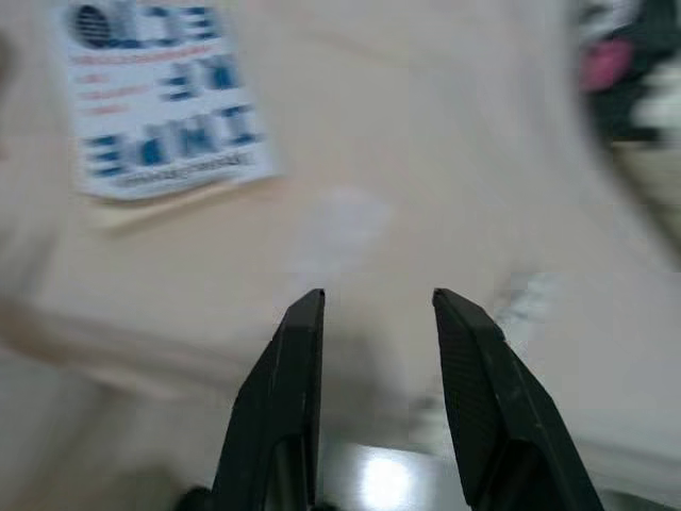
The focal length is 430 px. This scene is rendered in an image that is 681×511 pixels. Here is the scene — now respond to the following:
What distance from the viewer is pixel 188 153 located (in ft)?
1.130

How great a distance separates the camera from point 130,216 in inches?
13.15

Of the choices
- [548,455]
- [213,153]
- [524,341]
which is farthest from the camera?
[213,153]

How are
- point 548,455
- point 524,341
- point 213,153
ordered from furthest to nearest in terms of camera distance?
point 213,153
point 524,341
point 548,455

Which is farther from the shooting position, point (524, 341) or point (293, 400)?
point (524, 341)

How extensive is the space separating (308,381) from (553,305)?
0.266 m

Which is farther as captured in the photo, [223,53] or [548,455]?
[223,53]

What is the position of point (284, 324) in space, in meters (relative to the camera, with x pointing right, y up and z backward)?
(-0.012, -0.015, -0.090)

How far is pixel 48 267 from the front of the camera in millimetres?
342

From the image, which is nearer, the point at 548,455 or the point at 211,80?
the point at 548,455

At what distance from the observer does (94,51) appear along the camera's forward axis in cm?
35.7

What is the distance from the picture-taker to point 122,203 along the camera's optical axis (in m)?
0.333

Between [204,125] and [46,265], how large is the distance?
169 mm

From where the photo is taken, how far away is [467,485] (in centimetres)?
8.0

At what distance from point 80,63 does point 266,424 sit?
39.4 cm

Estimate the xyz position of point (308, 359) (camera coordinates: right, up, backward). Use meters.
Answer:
(-0.006, -0.020, -0.079)

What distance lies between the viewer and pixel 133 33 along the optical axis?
37.3cm

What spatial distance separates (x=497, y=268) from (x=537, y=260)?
0.030m

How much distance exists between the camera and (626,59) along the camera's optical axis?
32.2 centimetres

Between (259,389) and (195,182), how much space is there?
29.0 cm

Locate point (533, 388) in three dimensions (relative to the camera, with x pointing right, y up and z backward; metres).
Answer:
(0.033, -0.023, -0.074)

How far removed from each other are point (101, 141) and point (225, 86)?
0.362 feet

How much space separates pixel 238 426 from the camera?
0.224 feet
